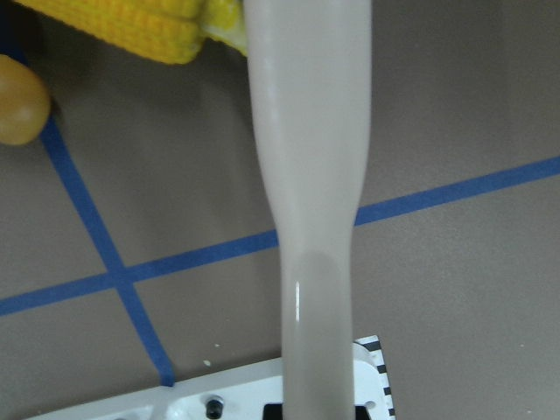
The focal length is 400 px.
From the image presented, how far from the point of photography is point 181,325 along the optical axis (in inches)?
9.30

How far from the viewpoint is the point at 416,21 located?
17.9 cm

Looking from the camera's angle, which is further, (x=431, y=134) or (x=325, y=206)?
(x=431, y=134)

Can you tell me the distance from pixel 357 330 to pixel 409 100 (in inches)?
5.33

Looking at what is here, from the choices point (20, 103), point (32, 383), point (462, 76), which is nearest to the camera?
point (20, 103)

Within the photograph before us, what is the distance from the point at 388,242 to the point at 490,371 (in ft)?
0.400

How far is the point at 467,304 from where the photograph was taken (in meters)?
0.239

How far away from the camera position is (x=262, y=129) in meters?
0.122

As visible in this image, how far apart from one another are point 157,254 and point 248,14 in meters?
0.140

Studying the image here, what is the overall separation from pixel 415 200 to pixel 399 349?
0.325 feet

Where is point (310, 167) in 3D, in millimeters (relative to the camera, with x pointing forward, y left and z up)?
(118, -9, 12)

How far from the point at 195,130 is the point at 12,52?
0.085 meters

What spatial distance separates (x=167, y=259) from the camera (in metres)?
0.219

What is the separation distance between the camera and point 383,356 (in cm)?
25.2

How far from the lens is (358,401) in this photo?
0.246 metres

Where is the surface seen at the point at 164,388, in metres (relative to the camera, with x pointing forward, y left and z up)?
(0.248, 0.071, -0.110)

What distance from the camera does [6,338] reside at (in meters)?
0.234

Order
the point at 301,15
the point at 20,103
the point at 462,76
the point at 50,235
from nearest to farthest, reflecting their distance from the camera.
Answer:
1. the point at 301,15
2. the point at 20,103
3. the point at 462,76
4. the point at 50,235

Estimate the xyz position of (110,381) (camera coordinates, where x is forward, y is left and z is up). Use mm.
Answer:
(250, 105, -107)

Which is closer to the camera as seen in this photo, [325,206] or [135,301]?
[325,206]

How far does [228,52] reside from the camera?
18.1cm

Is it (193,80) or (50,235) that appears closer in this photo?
(193,80)
